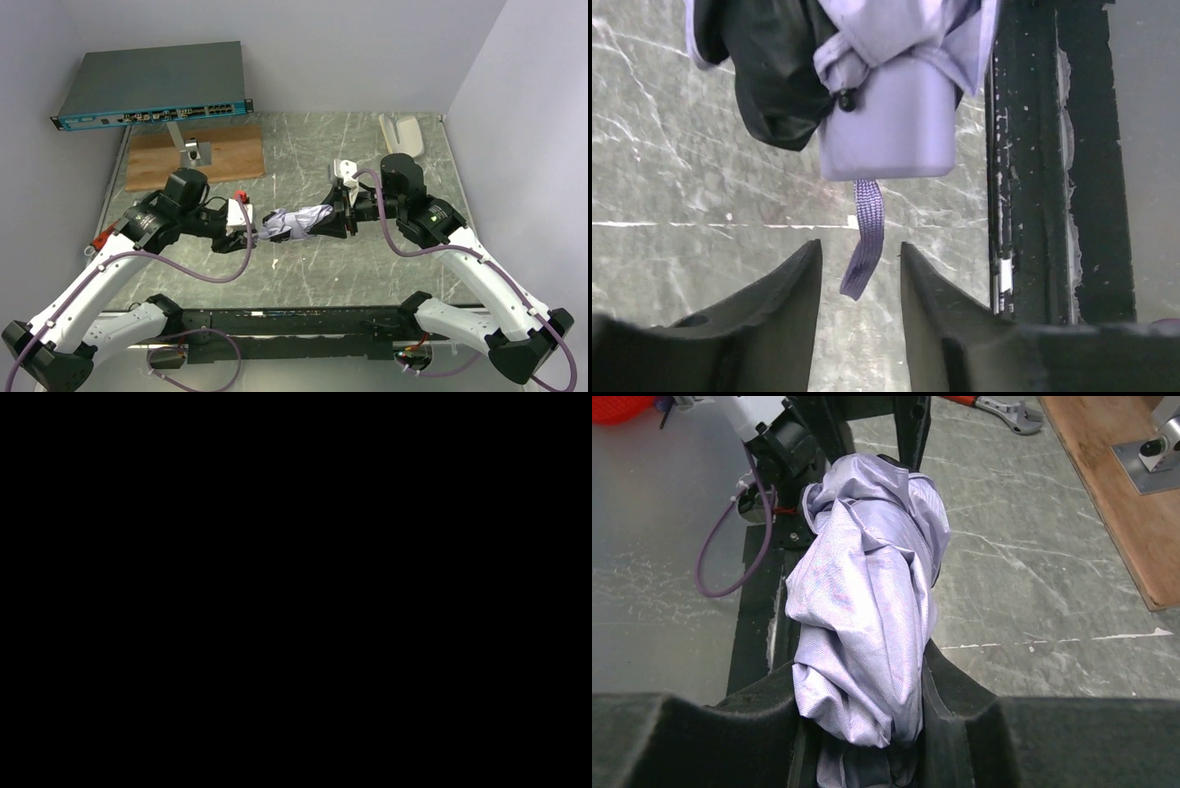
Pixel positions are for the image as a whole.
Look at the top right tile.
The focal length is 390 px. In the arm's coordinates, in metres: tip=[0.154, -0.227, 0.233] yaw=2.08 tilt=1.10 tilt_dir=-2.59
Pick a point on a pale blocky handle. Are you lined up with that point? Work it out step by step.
Pale blocky handle: pixel (888, 121)
Where the gripper would land if lowered straight down: (891, 271)
Error right in the picture: about 0.016 m
Error up in the picture: about 0.019 m
Picture right, in the arm's axes = (cos(yaw), sin(yaw)) = (cos(2.08), sin(2.08)) = (-0.487, 0.873)
Picture up, in the arm's axes = (-sin(yaw), cos(yaw)) = (-0.873, -0.487)
Move = error right * picture right + error up * picture up = 0.016 * (-0.487, 0.873) + 0.019 * (-0.873, -0.487) = (-0.024, 0.005) m
Goal = tip + move = (0.154, -0.227) + (-0.024, 0.005) = (0.130, -0.222) m
Length of the move = sqrt((-0.024)^2 + 0.005^2) = 0.025 m
Lined up (within 0.02 m)? 0.025 >= 0.02, so no
